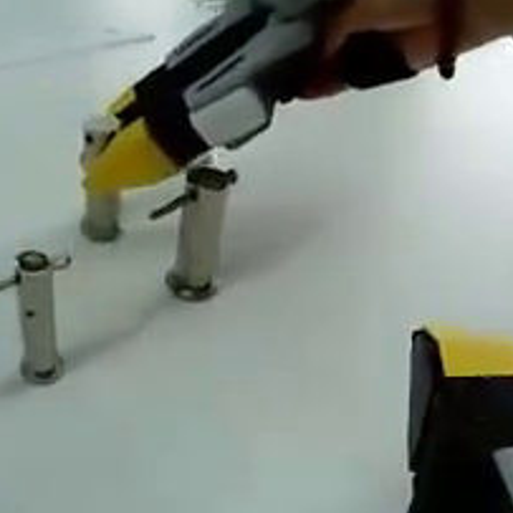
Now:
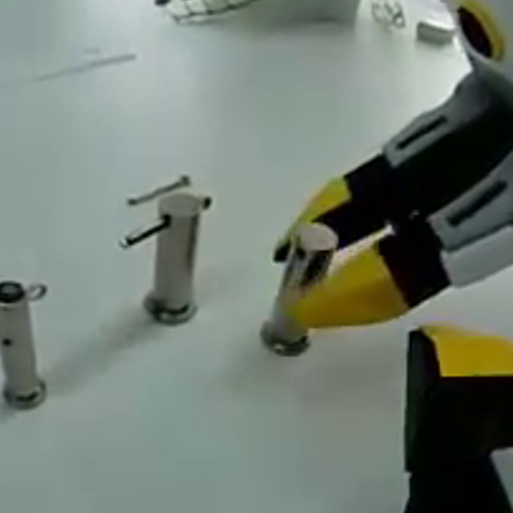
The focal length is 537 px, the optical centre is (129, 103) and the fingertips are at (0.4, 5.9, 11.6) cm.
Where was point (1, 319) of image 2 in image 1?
[24, 289]
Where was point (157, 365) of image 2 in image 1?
[176, 342]
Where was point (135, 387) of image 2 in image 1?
[153, 365]
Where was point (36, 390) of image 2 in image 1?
[54, 366]
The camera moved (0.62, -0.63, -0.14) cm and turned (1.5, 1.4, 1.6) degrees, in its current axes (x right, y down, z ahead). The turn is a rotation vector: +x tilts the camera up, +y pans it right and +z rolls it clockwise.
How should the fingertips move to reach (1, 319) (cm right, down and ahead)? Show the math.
In image 1: (24, 289)
Lens distortion: too large to triangulate
Estimated depth ≈ 17.4 cm
Right of the camera ≈ -4.5 cm
Down from the camera ≈ 7.6 cm
From the fingertips = (right, down, depth) - fingertips = (-4.5, 7.6, 17.4) - (0.4, 5.9, 11.6) = (-4.9, 1.7, 5.8) cm
If I closed now, would that point be between the fingertips? no
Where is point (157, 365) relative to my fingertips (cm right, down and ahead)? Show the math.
In image 1: (176, 342)
Lens distortion: too large to triangulate
Estimated depth ≈ 22.1 cm
Right of the camera ≈ 1.3 cm
Down from the camera ≈ 11.8 cm
From the fingertips = (right, down, depth) - fingertips = (1.3, 11.8, 22.1) - (0.4, 5.9, 11.6) = (0.9, 5.9, 10.5) cm
If I closed now, would that point be between the fingertips? no
